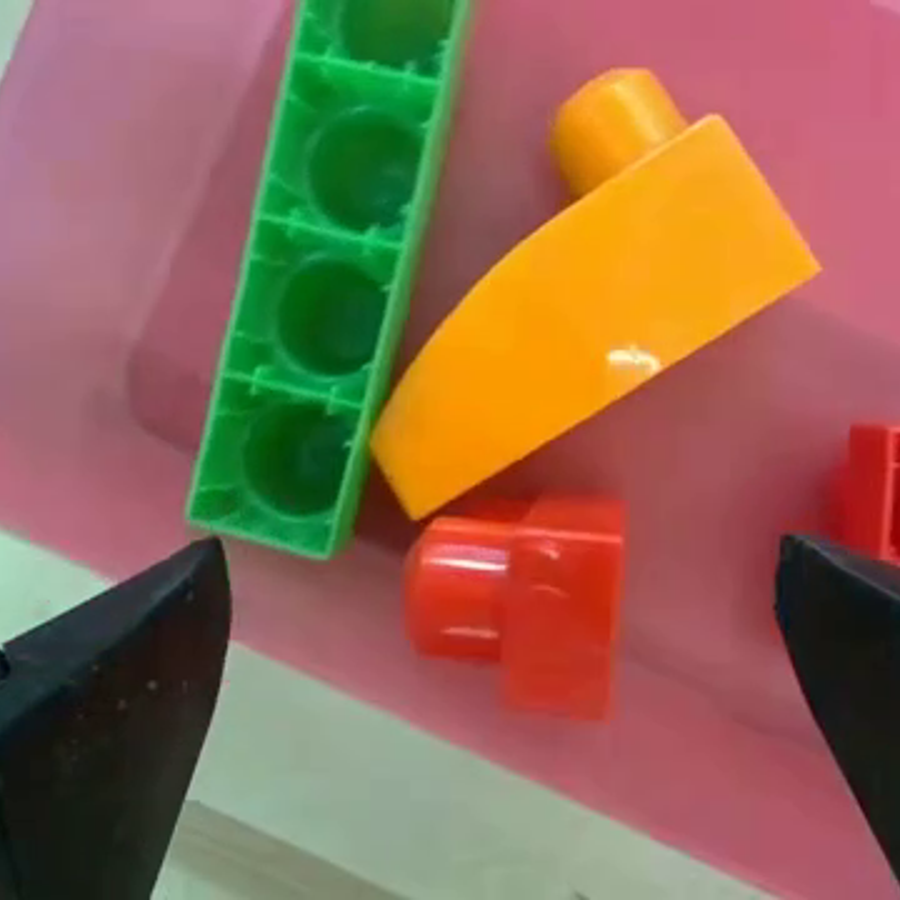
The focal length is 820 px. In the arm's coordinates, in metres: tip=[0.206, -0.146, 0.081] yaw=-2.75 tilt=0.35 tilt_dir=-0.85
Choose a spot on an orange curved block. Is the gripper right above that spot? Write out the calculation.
Orange curved block: pixel (591, 286)
Going straight down, the gripper lands at: (528, 553)
Gap right in the picture ≈ 0.011 m
Gap up in the picture ≈ 0.048 m
Picture right, in the arm's axes = (cos(yaw), sin(yaw)) = (cos(-2.75), sin(-2.75)) = (-0.924, -0.382)
Picture up, in the arm's axes = (-sin(yaw), cos(yaw)) = (0.382, -0.924)
Move = gap right × picture right + gap up × picture up = 0.011 × (-0.924, -0.382) + 0.048 × (0.382, -0.924) = (0.008, -0.049) m
Goal = tip + move = (0.206, -0.146) + (0.008, -0.049) = (0.214, -0.195) m
Length of the move = √(0.008² + (-0.049)²) = 0.050 m
Lined up (within 0.02 m)? 0.050 ≥ 0.02, so no
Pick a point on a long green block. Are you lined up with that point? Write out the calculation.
Long green block: pixel (328, 263)
Going straight down, the gripper lands at: (528, 553)
Gap right in the picture ≈ -0.042 m
Gap up in the picture ≈ 0.054 m
Picture right, in the arm's axes = (cos(yaw), sin(yaw)) = (cos(-2.75), sin(-2.75)) = (-0.924, -0.382)
Picture up, in the arm's axes = (-sin(yaw), cos(yaw)) = (0.382, -0.924)
Move = gap right × picture right + gap up × picture up = -0.042 × (-0.924, -0.382) + 0.054 × (0.382, -0.924) = (0.059, -0.034) m
Goal = tip + move = (0.206, -0.146) + (0.059, -0.034) = (0.265, -0.180) m
Length of the move = √(0.059² + (-0.034)²) = 0.068 m
Lined up (within 0.02 m)? 0.068 ≥ 0.02, so no
